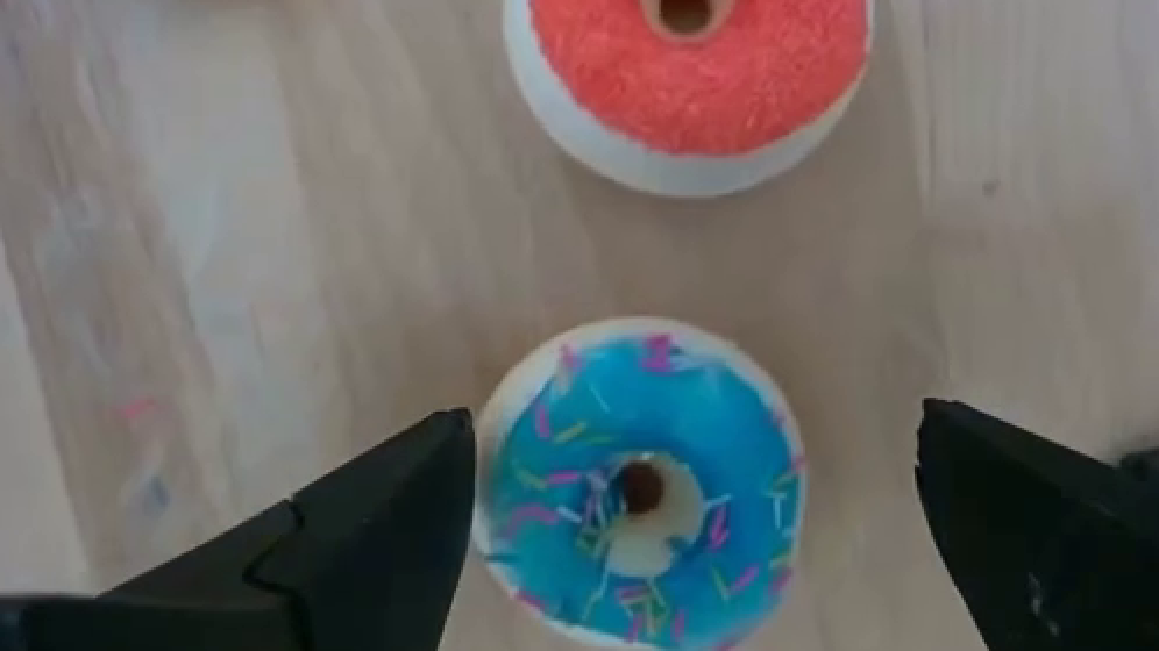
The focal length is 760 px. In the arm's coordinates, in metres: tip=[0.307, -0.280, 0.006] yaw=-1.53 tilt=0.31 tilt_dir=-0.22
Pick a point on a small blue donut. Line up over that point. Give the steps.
Small blue donut: pixel (638, 491)
Spot straight below the gripper: (690, 423)
Offset right in the image ≈ -0.007 m
Offset up in the image ≈ -0.010 m
Image right, in the arm's axes = (cos(yaw), sin(yaw)) = (cos(-1.53), sin(-1.53)) = (0.041, -0.999)
Image up, in the arm's axes = (-sin(yaw), cos(yaw)) = (0.999, 0.041)
Move = offset right × image right + offset up × image up = -0.007 × (0.041, -0.999) + (-0.010) × (0.999, 0.041) = (-0.010, 0.007) m
New position = tip + move = (0.307, -0.280) + (-0.010, 0.007) = (0.297, -0.273) m
Distance to move = √((-0.010)² + 0.007²) = 0.012 m
Lined up before the move (within 0.02 m)? 0.012 < 0.02, so yes
